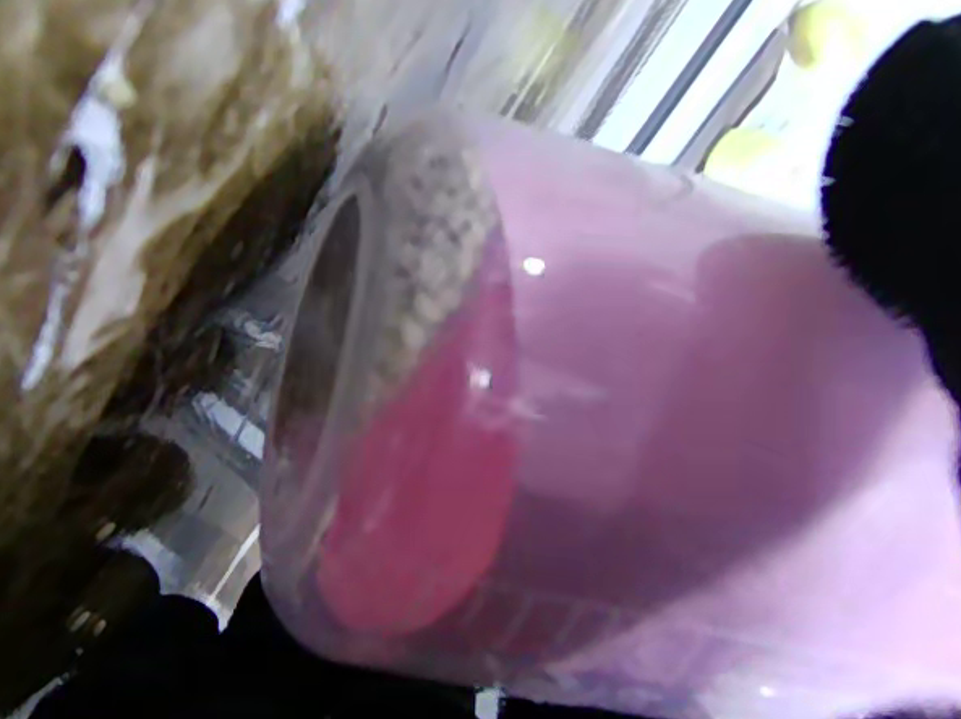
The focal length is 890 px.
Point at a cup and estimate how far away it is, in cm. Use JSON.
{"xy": [590, 428], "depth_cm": 8.0}
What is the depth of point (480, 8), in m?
0.12
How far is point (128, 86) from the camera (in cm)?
6.0
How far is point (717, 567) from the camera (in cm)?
8.6
